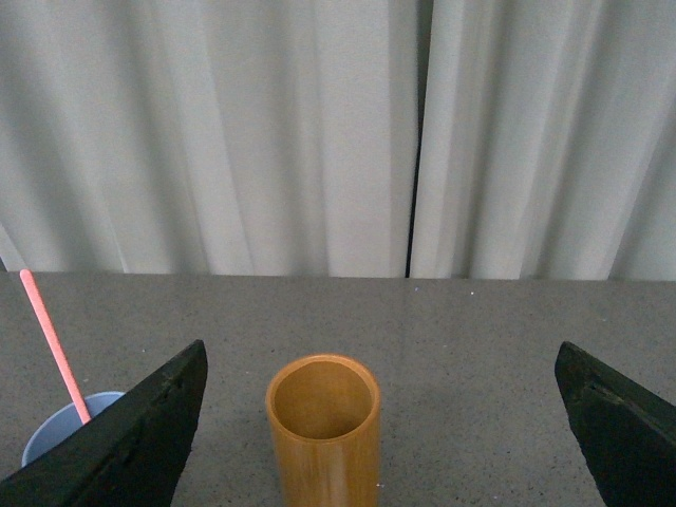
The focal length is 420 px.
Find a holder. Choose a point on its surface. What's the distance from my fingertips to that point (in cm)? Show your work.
Where the fingertips would meet: at (371, 353), depth ≈ 10.0 cm
Holder: at (322, 427), depth ≈ 34.1 cm
Ahead = object depth − fingertip depth = 34.1 − 10.0 = 24.1 cm
Right of the fingertips ≈ -2.1 cm
Down from the fingertips ≈ 11.4 cm
Total distance = √(ahead² + right² + down²) = √(24.1² + (-2.1)² + 11.4²) = 26.7 cm
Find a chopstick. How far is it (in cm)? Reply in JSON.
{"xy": [53, 342], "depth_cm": 31.3}
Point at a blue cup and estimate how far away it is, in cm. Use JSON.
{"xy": [67, 416], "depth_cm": 32.0}
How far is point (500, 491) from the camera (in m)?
0.363
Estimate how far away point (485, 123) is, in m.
0.566
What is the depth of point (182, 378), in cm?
8.5
